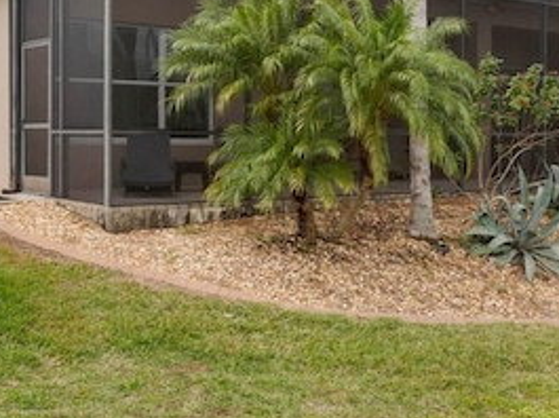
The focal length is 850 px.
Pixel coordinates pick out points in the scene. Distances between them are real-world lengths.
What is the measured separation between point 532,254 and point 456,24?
2.89m

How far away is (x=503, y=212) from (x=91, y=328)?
20.7ft

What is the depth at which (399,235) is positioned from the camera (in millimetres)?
10780

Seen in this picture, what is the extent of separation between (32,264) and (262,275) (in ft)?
7.71

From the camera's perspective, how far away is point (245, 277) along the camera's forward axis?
8987mm

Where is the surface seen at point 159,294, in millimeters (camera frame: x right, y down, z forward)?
(-1128, 795, 8204)

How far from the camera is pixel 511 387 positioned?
6.26m

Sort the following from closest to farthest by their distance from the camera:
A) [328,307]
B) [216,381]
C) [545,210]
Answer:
[216,381], [328,307], [545,210]

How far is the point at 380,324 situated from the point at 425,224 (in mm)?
2929

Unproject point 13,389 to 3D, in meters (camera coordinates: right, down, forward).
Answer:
(-1.79, 1.21, 5.97)

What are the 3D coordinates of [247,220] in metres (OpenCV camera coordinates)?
(-0.40, 0.14, 11.09)

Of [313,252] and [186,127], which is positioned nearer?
[313,252]

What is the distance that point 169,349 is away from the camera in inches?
275

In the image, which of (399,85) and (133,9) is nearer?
(399,85)

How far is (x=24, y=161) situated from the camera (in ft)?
41.1

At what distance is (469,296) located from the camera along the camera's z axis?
30.2 feet

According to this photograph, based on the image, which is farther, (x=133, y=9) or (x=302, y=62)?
(x=133, y=9)

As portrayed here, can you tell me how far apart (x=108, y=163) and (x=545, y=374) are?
19.4 feet

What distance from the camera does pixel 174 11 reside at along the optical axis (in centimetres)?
1187

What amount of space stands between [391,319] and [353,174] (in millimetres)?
2057

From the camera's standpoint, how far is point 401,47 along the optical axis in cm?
875

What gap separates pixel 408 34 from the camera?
8.93 metres

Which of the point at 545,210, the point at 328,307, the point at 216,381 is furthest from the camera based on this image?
the point at 545,210
